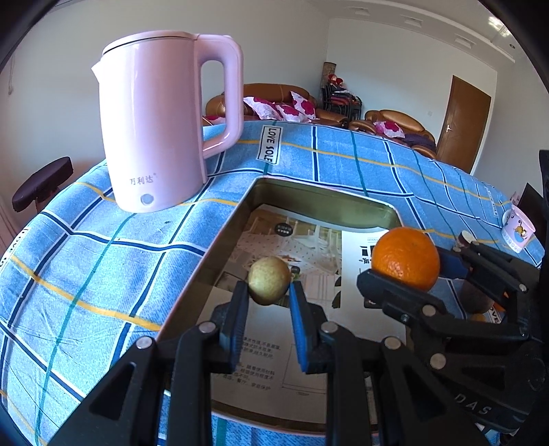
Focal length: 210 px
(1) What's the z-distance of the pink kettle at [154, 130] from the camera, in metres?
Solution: 0.180
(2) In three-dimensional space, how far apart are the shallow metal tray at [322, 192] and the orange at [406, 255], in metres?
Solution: 0.123
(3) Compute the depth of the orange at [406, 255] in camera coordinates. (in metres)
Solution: 0.094
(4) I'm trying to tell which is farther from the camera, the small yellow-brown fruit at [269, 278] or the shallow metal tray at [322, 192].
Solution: shallow metal tray
